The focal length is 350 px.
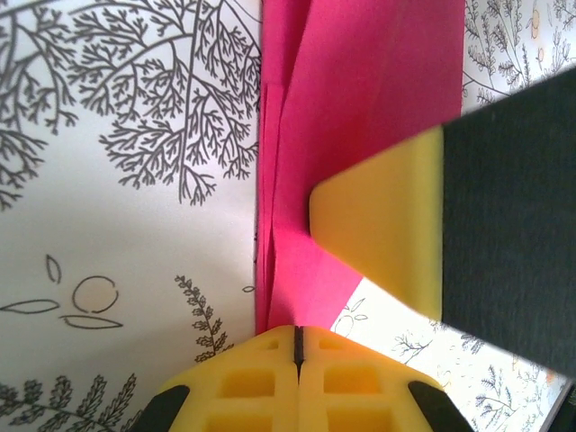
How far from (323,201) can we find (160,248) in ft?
0.128

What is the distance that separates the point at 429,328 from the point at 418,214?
0.339 ft

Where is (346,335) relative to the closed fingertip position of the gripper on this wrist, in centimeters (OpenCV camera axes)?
(1.6, 0.4, 1.9)

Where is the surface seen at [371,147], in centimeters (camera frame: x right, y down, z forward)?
(2.5, -2.1, 10.8)

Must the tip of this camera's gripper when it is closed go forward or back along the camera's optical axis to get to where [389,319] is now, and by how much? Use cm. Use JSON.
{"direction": "forward", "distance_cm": 3.3}

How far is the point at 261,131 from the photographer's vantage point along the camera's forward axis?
0.082m

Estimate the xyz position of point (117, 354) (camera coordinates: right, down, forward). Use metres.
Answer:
(-0.034, 0.027, 0.068)

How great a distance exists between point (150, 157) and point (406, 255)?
52 mm

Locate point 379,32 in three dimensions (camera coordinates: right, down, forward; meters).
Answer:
(0.026, -0.055, 0.104)

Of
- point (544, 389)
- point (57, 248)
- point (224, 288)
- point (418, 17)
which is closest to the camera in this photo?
point (57, 248)

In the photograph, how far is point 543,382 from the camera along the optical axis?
0.282 m

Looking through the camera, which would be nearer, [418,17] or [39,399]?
[39,399]

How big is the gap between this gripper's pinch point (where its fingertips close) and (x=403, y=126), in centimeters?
7.8

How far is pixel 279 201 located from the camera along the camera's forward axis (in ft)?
0.285

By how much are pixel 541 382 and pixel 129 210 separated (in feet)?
1.116

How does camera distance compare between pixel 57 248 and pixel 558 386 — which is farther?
pixel 558 386

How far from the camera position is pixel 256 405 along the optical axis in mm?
57

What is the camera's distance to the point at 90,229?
0.062 meters

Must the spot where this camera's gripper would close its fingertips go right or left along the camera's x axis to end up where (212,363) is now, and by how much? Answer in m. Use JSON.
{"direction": "left", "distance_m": 0.018}

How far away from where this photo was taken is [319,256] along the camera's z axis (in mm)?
98

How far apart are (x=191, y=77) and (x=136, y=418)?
2.79 inches

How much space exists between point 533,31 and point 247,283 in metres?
0.203

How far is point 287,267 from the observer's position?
91 millimetres

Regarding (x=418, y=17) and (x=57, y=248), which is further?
(x=418, y=17)

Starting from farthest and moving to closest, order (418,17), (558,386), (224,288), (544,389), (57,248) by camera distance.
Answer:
(558,386), (544,389), (418,17), (224,288), (57,248)

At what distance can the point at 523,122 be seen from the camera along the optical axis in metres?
0.055

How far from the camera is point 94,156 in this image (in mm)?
61
